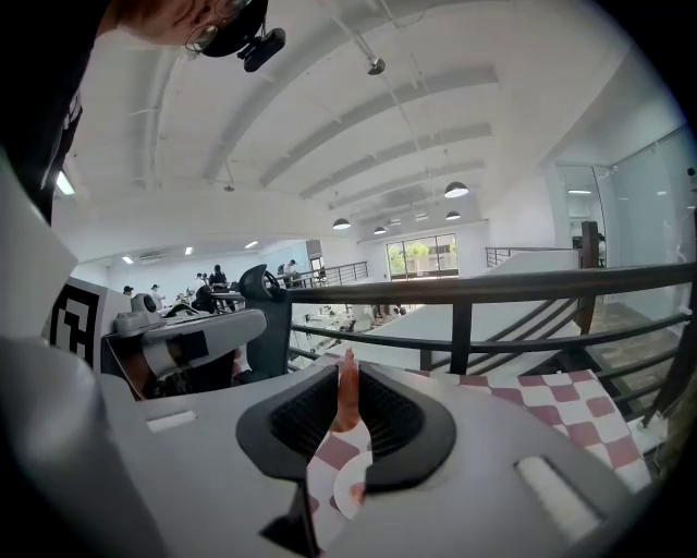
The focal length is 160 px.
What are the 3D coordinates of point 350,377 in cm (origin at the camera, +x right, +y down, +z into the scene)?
(0.1, 6.1, 9.8)

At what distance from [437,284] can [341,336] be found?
0.47 m

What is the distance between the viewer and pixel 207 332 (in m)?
0.10

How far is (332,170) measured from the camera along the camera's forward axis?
3.83 meters

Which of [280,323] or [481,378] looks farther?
[280,323]

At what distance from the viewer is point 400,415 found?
63 mm

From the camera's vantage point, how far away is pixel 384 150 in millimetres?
3229

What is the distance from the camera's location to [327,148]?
293.8 centimetres

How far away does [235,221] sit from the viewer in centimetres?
347.9

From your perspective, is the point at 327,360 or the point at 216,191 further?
the point at 216,191

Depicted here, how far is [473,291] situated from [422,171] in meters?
4.96

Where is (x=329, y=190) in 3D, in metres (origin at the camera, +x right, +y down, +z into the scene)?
(-0.556, -2.760, 4.500)

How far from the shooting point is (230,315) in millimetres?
116

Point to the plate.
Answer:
(340,481)

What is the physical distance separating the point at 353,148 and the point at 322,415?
4.28 metres

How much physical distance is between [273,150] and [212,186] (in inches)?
67.90

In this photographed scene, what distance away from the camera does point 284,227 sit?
4.39 metres

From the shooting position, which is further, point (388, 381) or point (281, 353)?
point (281, 353)
